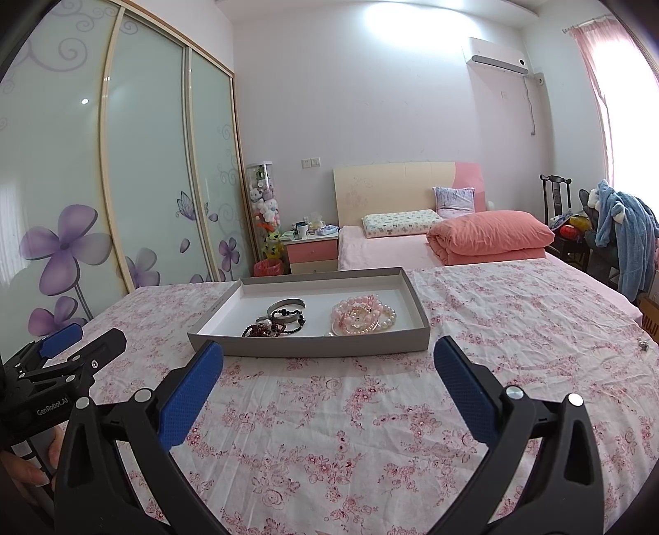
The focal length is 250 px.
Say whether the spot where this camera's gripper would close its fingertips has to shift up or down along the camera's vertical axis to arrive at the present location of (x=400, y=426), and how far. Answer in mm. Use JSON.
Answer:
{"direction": "down", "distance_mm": 105}

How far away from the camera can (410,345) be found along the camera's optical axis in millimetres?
278

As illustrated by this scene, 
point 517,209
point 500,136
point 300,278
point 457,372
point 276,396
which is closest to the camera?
point 457,372

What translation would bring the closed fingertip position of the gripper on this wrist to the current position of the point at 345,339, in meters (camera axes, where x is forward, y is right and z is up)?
(0.151, 0.018, -0.045)

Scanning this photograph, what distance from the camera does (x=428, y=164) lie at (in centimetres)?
209.2

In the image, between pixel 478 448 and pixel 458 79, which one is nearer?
pixel 478 448

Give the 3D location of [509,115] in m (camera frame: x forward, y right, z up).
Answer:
(1.850, 1.938, 1.633)

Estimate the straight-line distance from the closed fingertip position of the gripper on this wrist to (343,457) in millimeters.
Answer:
126

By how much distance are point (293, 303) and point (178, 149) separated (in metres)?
1.50

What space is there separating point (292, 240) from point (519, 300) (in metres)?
1.93

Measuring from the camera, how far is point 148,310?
467 mm

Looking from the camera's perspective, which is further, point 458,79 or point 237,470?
point 458,79

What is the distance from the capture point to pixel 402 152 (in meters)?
2.13

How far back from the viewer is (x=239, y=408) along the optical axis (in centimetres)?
22.4

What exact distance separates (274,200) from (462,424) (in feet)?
7.39

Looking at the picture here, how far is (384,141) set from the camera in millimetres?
2114

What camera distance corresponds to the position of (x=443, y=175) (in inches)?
82.77

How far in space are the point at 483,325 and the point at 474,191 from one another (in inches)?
90.20

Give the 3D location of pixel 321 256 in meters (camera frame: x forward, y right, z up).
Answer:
(2.140, -0.070, 0.094)

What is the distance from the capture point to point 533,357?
0.22 metres

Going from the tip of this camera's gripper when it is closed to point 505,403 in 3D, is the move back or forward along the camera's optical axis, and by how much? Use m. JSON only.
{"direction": "back", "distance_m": 0.074}

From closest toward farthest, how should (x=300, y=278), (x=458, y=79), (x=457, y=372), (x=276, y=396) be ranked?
(x=457, y=372)
(x=276, y=396)
(x=300, y=278)
(x=458, y=79)

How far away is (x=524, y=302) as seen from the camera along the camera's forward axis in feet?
1.07

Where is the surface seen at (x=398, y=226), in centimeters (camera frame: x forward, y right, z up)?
(186.9, 52.5, 31.3)

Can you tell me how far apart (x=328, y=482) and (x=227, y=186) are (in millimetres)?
2210

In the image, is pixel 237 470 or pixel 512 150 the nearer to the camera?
pixel 237 470

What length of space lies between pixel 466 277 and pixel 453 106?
2.37 meters
